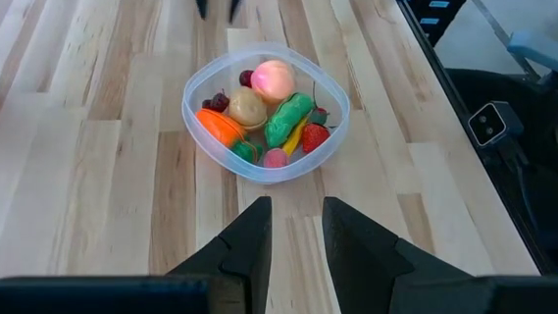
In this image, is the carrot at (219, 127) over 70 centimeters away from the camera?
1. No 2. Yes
1

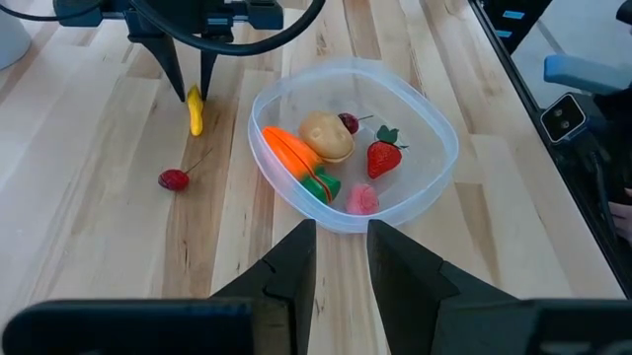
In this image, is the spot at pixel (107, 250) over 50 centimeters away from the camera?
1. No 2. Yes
1

